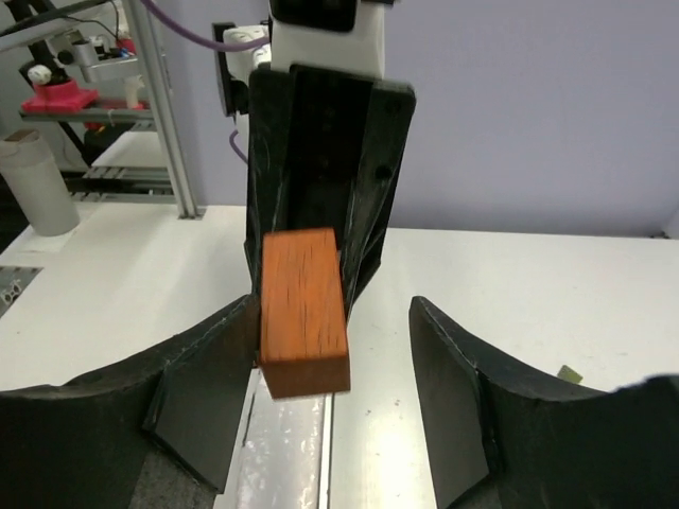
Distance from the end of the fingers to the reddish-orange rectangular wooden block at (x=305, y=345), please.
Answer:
I'd put it at 0.7in.
